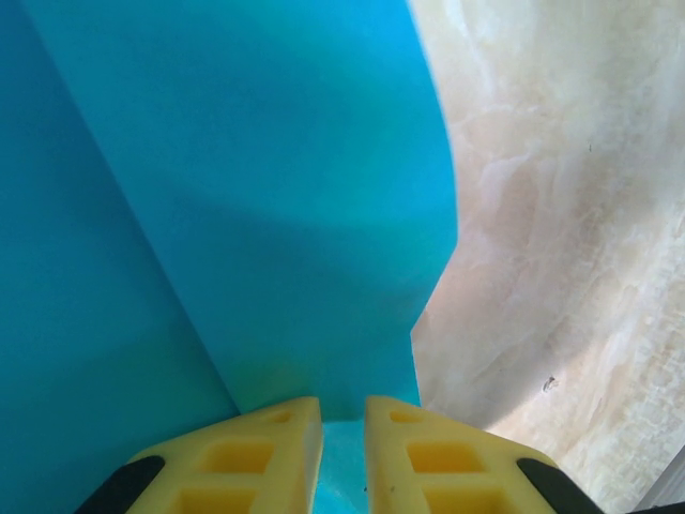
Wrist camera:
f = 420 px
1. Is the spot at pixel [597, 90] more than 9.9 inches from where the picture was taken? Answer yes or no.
No.
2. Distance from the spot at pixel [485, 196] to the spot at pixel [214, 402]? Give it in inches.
3.2 inches.
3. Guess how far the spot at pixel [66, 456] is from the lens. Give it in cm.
6.4 centimeters.
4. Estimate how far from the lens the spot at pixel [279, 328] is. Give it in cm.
8.0 centimeters.
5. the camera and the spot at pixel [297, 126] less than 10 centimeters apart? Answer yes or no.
Yes.
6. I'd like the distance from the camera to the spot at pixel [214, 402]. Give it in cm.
7.7 centimeters.
